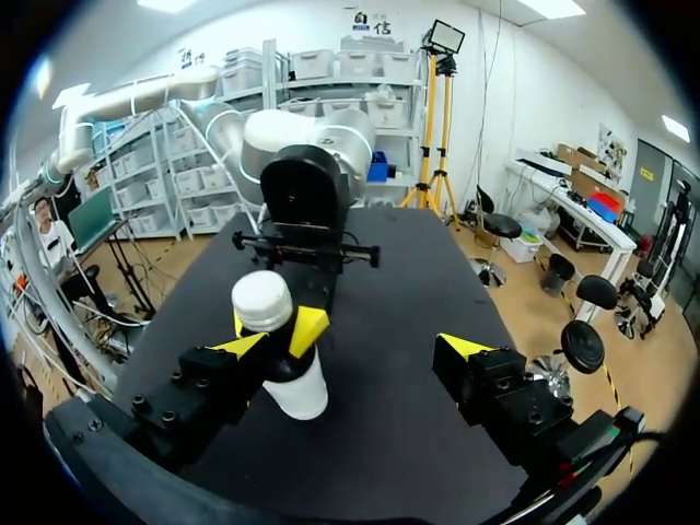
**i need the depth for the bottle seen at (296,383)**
167 millimetres.

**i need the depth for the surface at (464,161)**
2113 millimetres.

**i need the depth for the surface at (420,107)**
1473 millimetres.

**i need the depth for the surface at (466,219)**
2433 millimetres.

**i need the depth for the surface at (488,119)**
1807 millimetres.

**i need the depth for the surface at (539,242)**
1759 millimetres.

